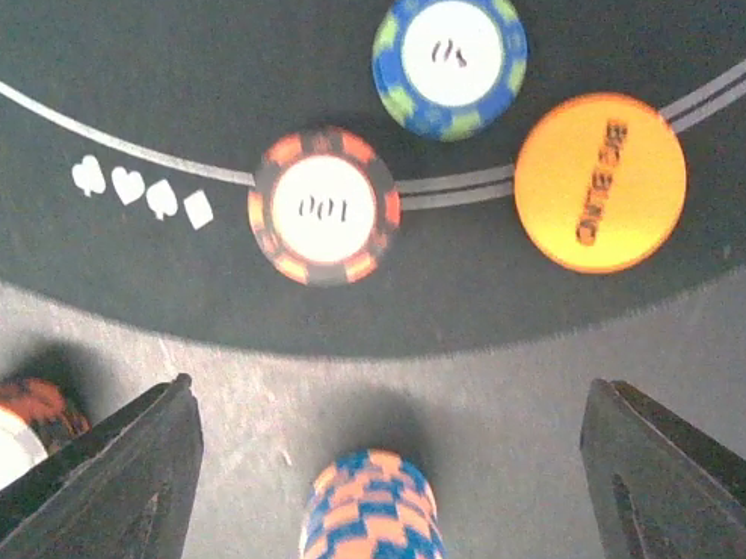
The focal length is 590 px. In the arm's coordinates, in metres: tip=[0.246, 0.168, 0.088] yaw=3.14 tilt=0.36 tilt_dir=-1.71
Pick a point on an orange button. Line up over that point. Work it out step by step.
Orange button: pixel (601, 182)
Spot straight below the gripper: (377, 293)
Offset right in the picture: about 0.064 m
Offset up in the picture: about 0.032 m
Picture right, in the arm's axes = (cos(yaw), sin(yaw)) = (cos(3.14), sin(3.14)) = (-1.000, 0.002)
Picture up, in the arm's axes = (-sin(yaw), cos(yaw)) = (-0.002, -1.000)
Move = offset right * picture right + offset up * picture up = 0.064 * (-1.000, 0.002) + 0.032 * (-0.002, -1.000) = (-0.064, -0.032) m
Target = tip + move = (0.246, 0.168) + (-0.064, -0.032) = (0.182, 0.136) m
Distance to move = sqrt((-0.064)^2 + (-0.032)^2) = 0.072 m
Already lined up (within 0.02 m)? 0.072 >= 0.02, so no
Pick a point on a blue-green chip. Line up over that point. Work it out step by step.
Blue-green chip: pixel (449, 55)
Spot straight below the gripper: (377, 293)
Offset right in the picture: about 0.020 m
Offset up in the picture: about 0.067 m
Picture right, in the arm's axes = (cos(yaw), sin(yaw)) = (cos(3.14), sin(3.14)) = (-1.000, 0.002)
Picture up, in the arm's axes = (-sin(yaw), cos(yaw)) = (-0.002, -1.000)
Move = offset right * picture right + offset up * picture up = 0.020 * (-1.000, 0.002) + 0.067 * (-0.002, -1.000) = (-0.020, -0.067) m
Target = tip + move = (0.246, 0.168) + (-0.020, -0.067) = (0.226, 0.101) m
Distance to move = sqrt((-0.020)^2 + (-0.067)^2) = 0.070 m
Already lined up (within 0.02 m)? 0.070 >= 0.02, so no
